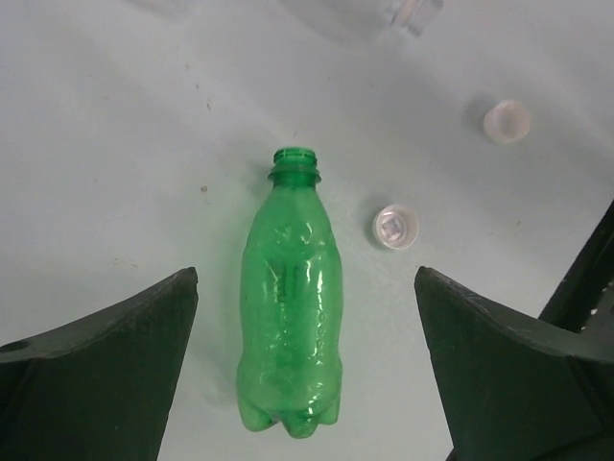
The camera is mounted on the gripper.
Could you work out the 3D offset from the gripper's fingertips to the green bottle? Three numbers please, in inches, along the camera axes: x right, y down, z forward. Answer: (-0.4, 2.2, 1.9)
